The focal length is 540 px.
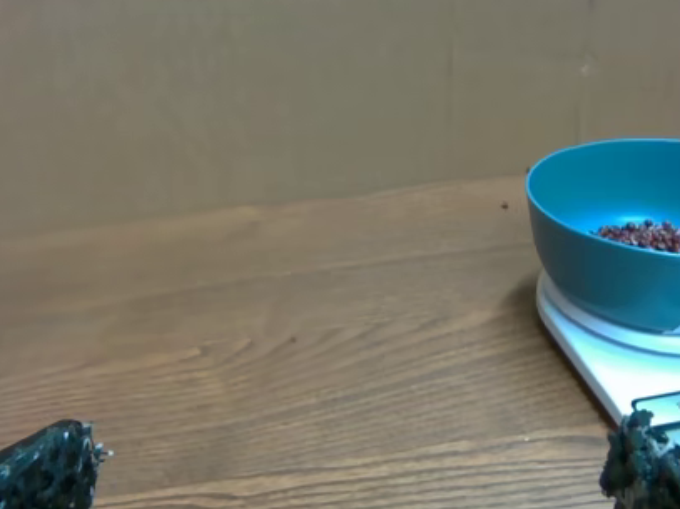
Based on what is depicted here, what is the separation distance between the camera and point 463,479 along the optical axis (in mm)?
279

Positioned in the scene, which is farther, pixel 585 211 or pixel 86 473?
pixel 585 211

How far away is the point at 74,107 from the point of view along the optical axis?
55.7 centimetres

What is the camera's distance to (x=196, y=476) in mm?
300

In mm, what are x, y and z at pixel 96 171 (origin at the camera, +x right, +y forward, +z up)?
(-260, 590, 89)

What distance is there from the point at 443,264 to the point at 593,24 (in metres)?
0.315

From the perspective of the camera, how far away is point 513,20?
1.788 feet

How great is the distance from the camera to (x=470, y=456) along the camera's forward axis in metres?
0.290

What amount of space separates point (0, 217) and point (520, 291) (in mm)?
551

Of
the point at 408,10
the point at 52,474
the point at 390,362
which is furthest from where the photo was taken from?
the point at 408,10

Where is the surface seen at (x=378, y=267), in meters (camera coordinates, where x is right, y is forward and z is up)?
(0.034, 0.472, -0.012)

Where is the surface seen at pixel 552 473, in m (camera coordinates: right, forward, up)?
(0.110, 0.275, -0.114)

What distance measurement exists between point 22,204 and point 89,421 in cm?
35.4

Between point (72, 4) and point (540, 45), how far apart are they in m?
0.460

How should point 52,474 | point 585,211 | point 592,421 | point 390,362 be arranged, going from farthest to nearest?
point 585,211
point 390,362
point 592,421
point 52,474

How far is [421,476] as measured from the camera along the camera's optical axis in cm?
28.3

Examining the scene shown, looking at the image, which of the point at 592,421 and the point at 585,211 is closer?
the point at 592,421

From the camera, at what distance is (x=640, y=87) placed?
1.922ft

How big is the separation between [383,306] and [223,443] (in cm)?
16.1

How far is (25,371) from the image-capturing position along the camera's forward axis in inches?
15.72

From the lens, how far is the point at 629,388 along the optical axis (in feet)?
0.950

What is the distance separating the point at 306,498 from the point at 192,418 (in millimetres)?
98
